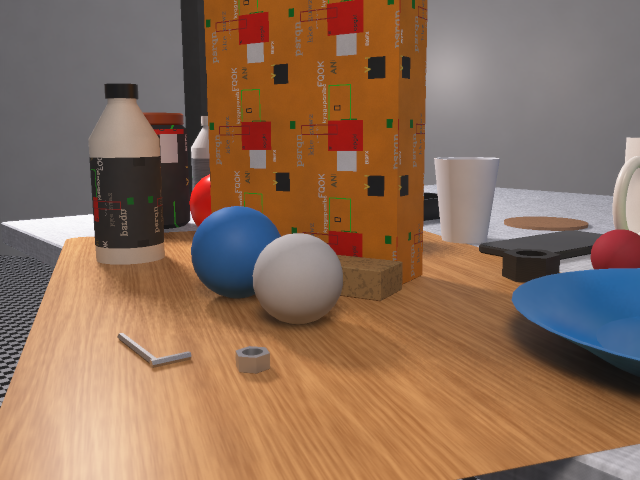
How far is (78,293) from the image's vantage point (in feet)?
1.591

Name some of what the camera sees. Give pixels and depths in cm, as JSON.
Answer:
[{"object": "coaster", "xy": [546, 223], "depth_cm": 80.3}, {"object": "hex key", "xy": [150, 357], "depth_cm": 33.4}]

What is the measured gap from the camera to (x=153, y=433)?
0.258m

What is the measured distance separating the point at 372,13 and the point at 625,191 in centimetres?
25.1

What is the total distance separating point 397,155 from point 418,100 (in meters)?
0.055

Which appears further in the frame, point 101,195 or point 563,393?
point 101,195

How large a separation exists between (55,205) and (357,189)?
3.796 m

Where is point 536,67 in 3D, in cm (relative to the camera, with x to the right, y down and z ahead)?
(98.1, -78.2, 290.4)

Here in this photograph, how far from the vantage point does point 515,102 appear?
2.957 m

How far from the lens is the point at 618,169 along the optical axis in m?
2.861

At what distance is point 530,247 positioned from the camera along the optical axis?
615 millimetres

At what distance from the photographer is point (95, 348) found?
1.183ft

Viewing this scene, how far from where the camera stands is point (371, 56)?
18.77 inches

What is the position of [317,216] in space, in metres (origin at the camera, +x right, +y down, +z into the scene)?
(-0.002, -0.019, 0.523)

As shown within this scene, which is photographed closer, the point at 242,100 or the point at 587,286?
the point at 587,286

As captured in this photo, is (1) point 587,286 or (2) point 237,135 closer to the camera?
(1) point 587,286

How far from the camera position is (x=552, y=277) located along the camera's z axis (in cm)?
42.1

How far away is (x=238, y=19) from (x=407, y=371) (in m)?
0.349
